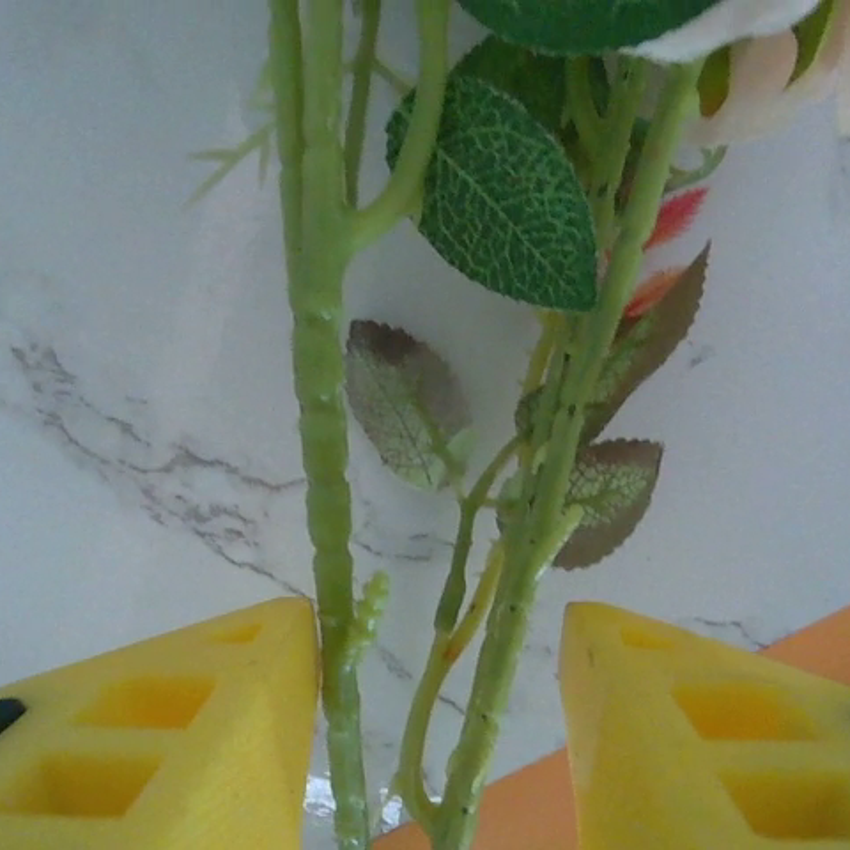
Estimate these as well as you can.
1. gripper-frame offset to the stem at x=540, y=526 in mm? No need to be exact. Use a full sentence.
The move that takes the tool tip to the stem at x=540, y=526, in its own frame, is 14 mm right, 13 mm up and 8 mm forward.
